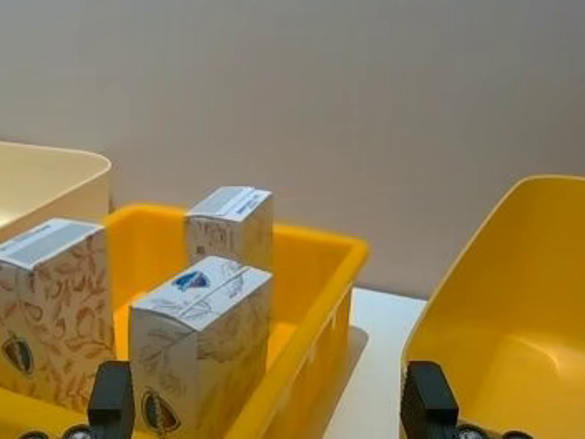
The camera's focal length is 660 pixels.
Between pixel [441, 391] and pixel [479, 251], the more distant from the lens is pixel [479, 251].
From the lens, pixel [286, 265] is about 0.441 meters away.
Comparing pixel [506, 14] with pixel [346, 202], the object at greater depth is pixel [346, 202].
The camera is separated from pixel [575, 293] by 0.434 meters.
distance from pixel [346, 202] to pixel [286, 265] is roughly 0.100 meters
